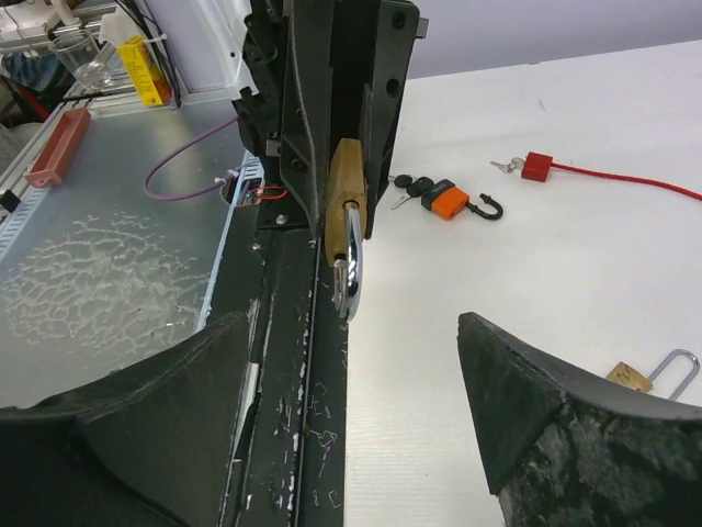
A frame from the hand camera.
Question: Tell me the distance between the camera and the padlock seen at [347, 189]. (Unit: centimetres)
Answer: 17.7

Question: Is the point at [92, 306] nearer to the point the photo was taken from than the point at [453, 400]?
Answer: no

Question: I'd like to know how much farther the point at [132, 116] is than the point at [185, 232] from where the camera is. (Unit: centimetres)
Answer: 22.8

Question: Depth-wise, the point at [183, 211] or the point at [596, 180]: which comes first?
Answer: point at [596, 180]

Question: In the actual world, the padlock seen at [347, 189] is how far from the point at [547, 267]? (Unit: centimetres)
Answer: 35.4

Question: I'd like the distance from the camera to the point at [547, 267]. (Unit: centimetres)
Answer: 46.0

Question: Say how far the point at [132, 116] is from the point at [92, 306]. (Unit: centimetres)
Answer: 45.3

